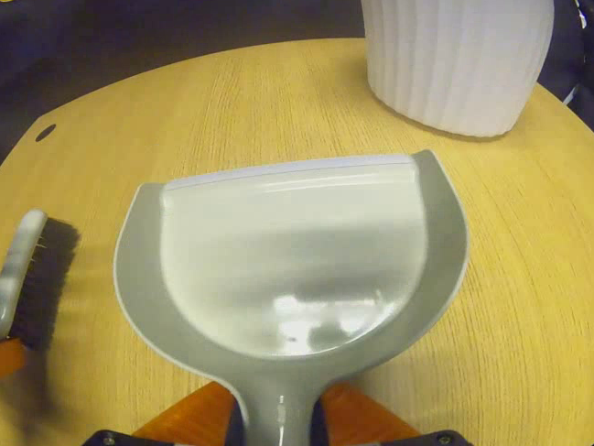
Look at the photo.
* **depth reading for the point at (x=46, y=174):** 31.2 cm.
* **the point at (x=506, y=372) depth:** 13.4 cm.
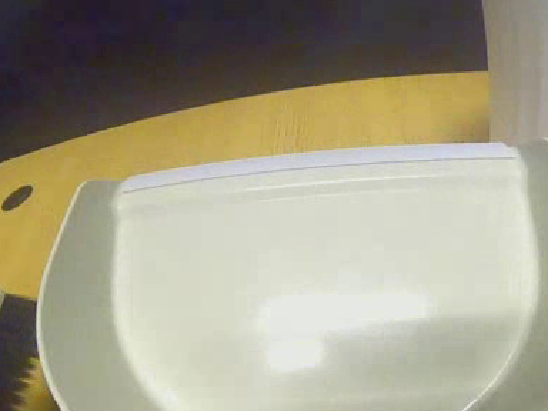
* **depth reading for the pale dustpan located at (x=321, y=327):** 15.4 cm.
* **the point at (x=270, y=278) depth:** 16.5 cm.
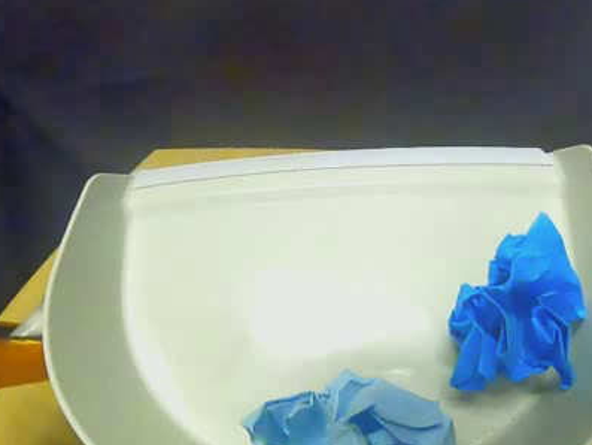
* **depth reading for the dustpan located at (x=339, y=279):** 17.2 cm.
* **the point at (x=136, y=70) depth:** 66.2 cm.
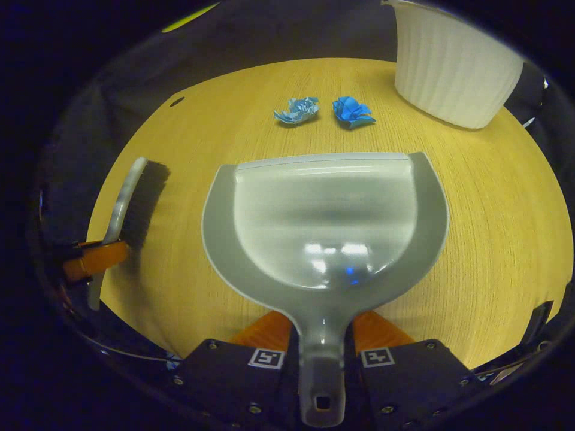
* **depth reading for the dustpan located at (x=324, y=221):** 16.2 cm.
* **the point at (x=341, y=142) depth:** 19.6 cm.
